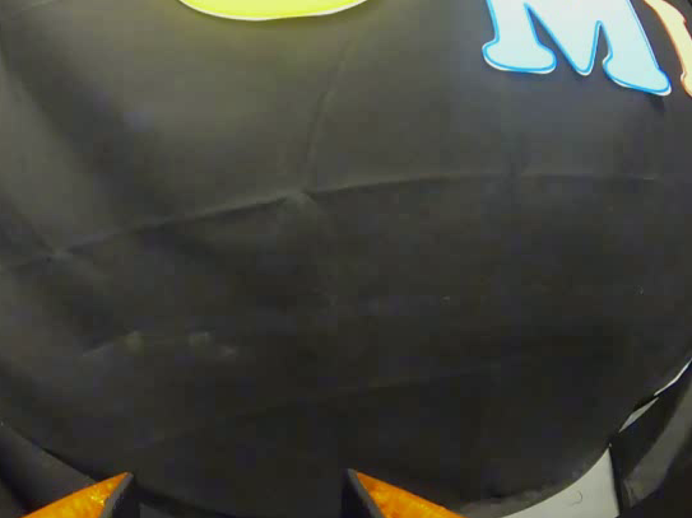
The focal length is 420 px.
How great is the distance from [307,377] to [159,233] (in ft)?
1.16

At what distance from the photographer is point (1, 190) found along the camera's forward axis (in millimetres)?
380

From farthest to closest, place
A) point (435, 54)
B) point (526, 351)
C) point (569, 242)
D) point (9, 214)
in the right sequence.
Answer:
point (526, 351)
point (569, 242)
point (435, 54)
point (9, 214)

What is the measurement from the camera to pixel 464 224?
605 mm

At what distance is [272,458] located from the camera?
0.69 m

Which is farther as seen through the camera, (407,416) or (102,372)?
(407,416)

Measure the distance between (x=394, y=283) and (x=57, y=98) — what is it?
544mm

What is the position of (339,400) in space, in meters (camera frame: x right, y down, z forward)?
(-0.004, 0.279, 0.687)

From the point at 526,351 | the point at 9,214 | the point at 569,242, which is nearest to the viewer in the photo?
the point at 9,214

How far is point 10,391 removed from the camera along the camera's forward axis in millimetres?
446

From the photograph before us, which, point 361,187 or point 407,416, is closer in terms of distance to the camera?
point 361,187

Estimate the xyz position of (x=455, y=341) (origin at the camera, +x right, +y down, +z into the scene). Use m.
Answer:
(0.192, 0.154, 0.688)

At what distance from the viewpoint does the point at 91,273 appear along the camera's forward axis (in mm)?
476

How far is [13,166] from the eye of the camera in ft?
1.25

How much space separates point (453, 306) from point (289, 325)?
265 mm

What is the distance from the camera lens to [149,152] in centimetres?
45.7

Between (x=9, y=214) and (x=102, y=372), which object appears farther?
(x=102, y=372)

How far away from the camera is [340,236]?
57.6 centimetres

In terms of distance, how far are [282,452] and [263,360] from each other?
24.5cm

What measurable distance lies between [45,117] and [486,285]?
2.243ft

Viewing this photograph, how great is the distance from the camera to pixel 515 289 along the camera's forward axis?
0.67 metres

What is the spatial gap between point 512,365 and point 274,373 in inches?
17.68

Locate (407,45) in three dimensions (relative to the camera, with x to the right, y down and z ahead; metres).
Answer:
(0.099, -0.326, 0.483)
